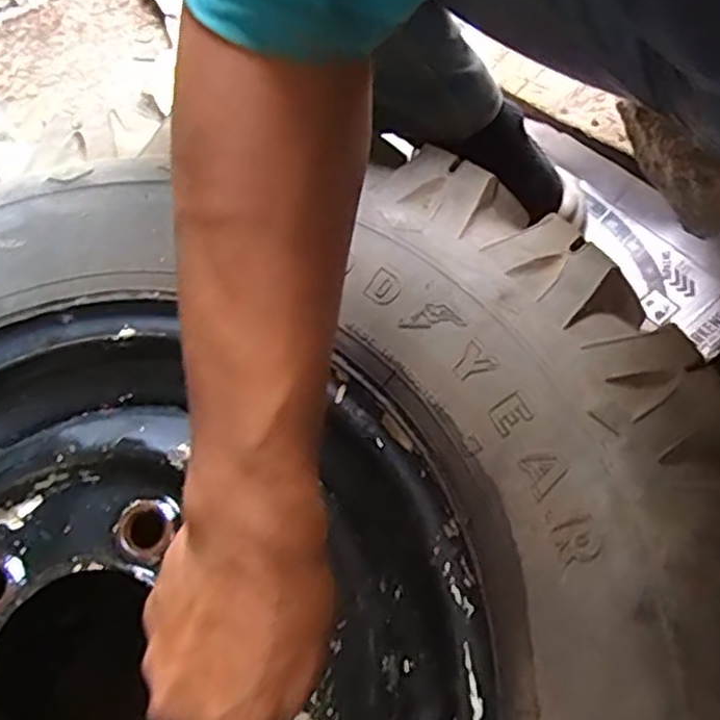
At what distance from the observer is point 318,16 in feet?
0.88

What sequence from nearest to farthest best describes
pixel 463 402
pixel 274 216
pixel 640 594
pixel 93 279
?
pixel 274 216 → pixel 640 594 → pixel 463 402 → pixel 93 279

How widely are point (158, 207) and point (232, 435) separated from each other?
24.2cm

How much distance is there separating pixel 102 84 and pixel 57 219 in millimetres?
412

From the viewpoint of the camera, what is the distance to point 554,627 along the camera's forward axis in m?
0.37

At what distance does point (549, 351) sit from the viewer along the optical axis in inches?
16.16

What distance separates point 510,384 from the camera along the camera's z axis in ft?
1.33

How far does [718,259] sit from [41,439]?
0.55 m

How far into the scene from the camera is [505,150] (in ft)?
1.88

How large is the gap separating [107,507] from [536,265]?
0.988 feet

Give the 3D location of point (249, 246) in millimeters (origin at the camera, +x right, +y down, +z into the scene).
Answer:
(-44, -45, 280)

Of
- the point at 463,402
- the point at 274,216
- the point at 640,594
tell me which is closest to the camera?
the point at 274,216

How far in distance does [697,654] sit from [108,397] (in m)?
0.38

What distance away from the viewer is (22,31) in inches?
34.19

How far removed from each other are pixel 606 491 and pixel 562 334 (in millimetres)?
91

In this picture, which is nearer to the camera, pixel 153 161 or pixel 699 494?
pixel 699 494

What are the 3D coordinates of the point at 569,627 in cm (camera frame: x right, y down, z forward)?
(10.0, 12.6, 36.2)

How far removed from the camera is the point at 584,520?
0.37 meters

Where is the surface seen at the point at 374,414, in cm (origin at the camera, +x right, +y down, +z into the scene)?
(0.8, 3.1, 43.7)

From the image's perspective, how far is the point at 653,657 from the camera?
0.34m

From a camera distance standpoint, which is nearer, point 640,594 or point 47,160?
point 640,594

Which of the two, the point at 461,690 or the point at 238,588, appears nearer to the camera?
the point at 238,588

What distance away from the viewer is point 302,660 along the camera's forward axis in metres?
0.32
